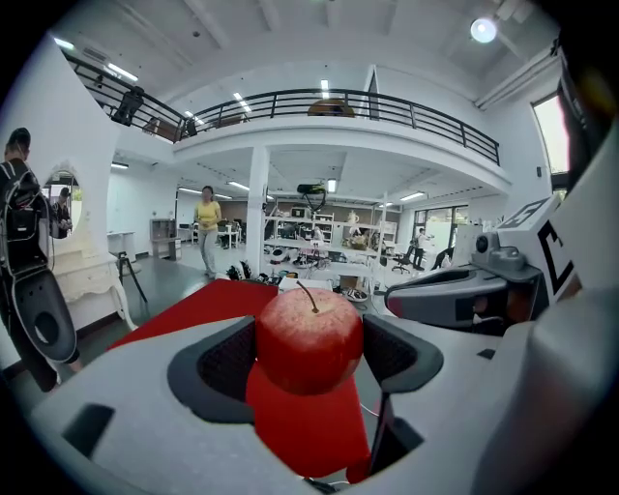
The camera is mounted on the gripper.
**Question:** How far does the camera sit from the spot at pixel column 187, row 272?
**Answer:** 8.5 ft

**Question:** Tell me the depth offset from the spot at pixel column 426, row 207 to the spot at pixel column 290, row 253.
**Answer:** -6.6 ft

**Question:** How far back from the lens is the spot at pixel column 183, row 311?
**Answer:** 1.5 ft

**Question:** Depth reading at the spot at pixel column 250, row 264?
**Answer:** 8.1 ft

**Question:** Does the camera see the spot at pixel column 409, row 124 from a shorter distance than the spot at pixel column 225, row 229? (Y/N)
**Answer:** Y

